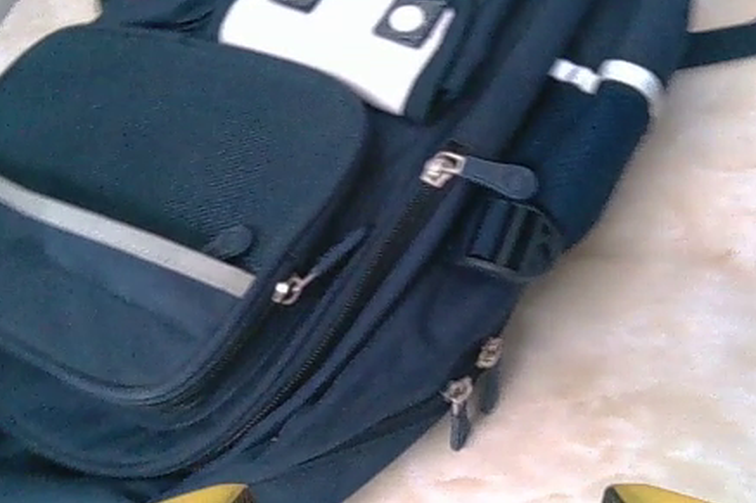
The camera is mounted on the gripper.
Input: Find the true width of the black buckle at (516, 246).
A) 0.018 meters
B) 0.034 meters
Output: B
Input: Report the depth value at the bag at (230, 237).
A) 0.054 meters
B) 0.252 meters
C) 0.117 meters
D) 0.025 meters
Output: B
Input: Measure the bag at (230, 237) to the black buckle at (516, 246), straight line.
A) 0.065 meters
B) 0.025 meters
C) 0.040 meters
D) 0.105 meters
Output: D
